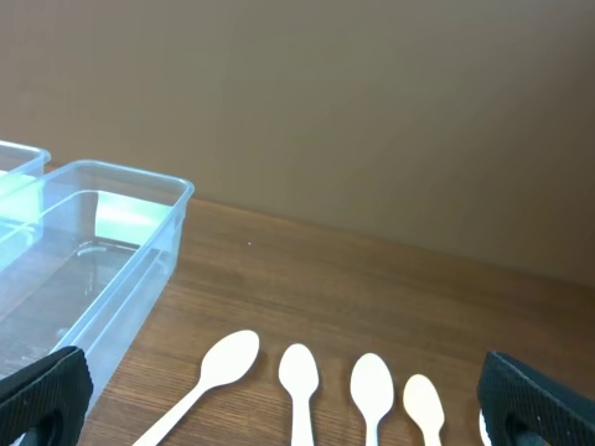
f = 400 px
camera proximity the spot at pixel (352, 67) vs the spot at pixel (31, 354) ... The spot at pixel (31, 354)
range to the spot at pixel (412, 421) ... 328 millimeters
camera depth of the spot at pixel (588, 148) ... 567 millimeters
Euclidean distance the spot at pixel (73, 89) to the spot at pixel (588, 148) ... 741 millimeters
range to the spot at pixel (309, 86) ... 555 millimeters
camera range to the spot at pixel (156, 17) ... 530 millimeters
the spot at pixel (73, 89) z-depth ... 579 millimeters
